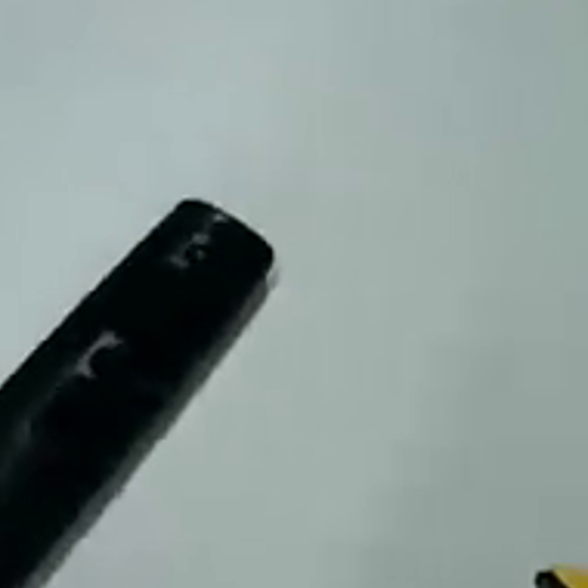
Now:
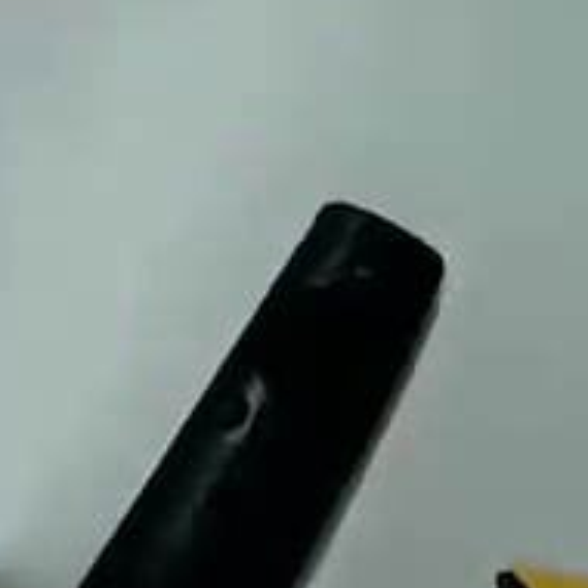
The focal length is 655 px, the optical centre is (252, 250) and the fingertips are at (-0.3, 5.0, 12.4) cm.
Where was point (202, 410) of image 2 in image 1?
[52, 347]
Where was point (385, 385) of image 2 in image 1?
[211, 346]
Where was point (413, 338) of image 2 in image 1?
[243, 315]
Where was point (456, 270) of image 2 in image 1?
[300, 273]
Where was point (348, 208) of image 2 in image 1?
[203, 206]
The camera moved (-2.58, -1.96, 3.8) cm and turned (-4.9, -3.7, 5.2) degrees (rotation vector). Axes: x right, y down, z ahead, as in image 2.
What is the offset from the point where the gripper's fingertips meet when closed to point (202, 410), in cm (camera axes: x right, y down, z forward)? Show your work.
Same point in image 1: (52, 347)
Lens distortion: small
Without the rotation = (52, 347) rotated by (4.9, 3.7, -5.2) degrees = (106, 305)
Shift in y = 305 − 410 = -105 px
Pixels from centre = 305 − 250 = 55 px
Depth = (focal length × move down − pixels from centre × move ahead) / shift = (655 × (-1.96) − 55 × 3.8) / (-105) = (-1283.8 − 209) / (-105) = -1492.8 / (-105) = 14.2 cm
Right of the camera = (x − centre x) × depth / focal length = (202 − 252) × 14.2 / 655 = -1.1 cm
Down from the camera = (y − centre y) × depth / focal length = (410 − 250) × 14.2 / 655 = 3.5 cm
From the fingertips = (right, down, depth) − fingertips = (-1.1, 3.5, 14.2) − (-0.3, 5.0, 12.4) = (-0.8, -1.5, 1.8) cm
If I closed now, would that point be between the fingertips? no
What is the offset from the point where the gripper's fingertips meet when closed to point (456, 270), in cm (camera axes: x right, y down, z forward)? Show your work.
Same point in image 1: (300, 273)
Lens distortion: small
Without the rotation = (300, 273) rotated by (4.9, 3.7, -5.2) degrees = (342, 211)
Shift in x = 342 − 456 = -114 px
Pixels from centre = 342 − 252 = 90 px
Depth = (focal length × move right − pixels from centre × move ahead) / shift = (655 × (-2.58) − 90 × 3.8) / (-114) = (-1689.9 − 342) / (-114) = -2031.9 / (-114) = 17.8 cm
Right of the camera ≈ 5.7 cm
Down from the camera ≈ 0.6 cm
From the fingertips = (right, down, depth) − fingertips = (5.7, 0.6, 17.8) − (-0.3, 5.0, 12.4) = (6.0, -4.4, 5.4) cm
If I closed now, would that point be between the fingertips? no
